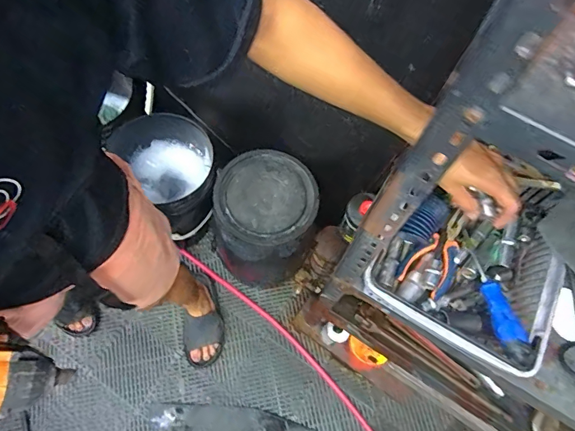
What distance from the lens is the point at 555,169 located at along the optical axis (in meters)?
0.245

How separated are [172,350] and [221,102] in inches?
30.01

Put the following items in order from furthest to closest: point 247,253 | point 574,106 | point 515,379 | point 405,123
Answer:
point 247,253 > point 515,379 > point 405,123 > point 574,106

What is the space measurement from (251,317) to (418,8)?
3.307 feet

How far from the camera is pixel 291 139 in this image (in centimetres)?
103.8

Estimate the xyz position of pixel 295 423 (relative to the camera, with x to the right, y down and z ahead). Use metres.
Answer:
(0.021, 0.611, 1.205)

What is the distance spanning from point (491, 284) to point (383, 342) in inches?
15.87

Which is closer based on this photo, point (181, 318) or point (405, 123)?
point (405, 123)

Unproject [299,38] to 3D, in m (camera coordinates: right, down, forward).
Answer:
(0.011, -0.173, 0.401)

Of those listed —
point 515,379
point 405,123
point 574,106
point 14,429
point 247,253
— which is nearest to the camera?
point 574,106

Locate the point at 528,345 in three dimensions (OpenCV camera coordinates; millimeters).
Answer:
(281, 153, 495)

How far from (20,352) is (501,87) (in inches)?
16.22

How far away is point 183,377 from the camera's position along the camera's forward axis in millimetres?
1236

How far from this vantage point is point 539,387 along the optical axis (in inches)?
22.41

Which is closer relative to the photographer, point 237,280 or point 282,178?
point 282,178

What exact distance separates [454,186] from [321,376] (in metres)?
0.935

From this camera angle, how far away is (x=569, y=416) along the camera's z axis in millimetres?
562

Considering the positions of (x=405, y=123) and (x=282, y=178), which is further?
(x=282, y=178)

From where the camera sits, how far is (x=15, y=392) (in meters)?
0.335

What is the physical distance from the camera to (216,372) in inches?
49.14

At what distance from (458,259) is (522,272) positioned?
0.294ft

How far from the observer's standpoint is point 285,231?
3.324 feet

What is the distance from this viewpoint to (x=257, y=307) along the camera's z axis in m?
1.317
